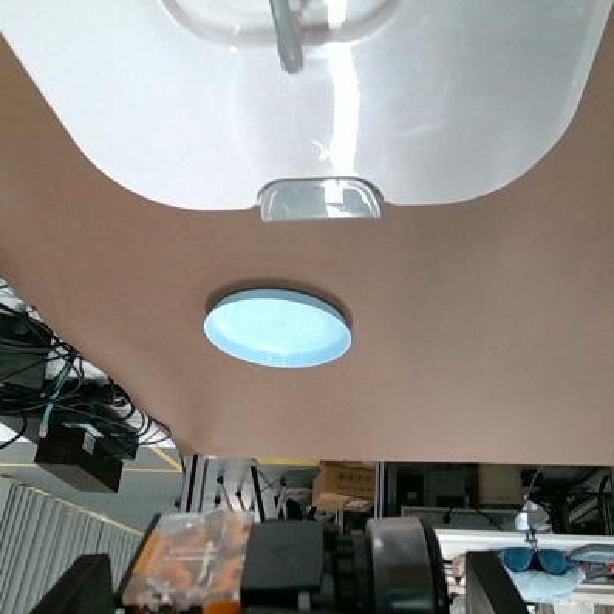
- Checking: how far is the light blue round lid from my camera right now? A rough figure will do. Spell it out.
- Seven hundred sixty-nine millimetres
